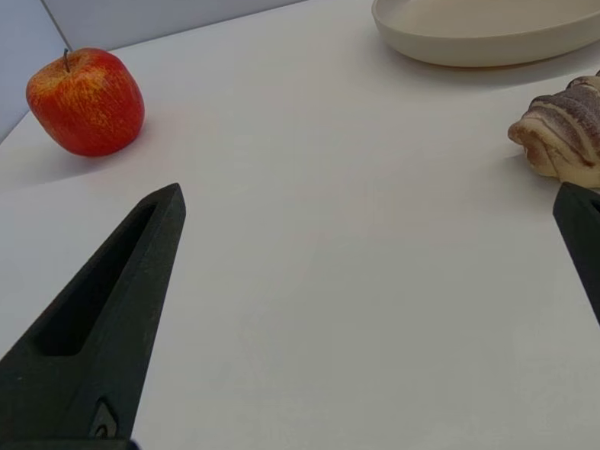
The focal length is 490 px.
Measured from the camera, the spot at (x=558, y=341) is 185 mm away.
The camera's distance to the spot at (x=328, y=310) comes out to 229 mm.
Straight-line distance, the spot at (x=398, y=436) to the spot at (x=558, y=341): 73 mm.
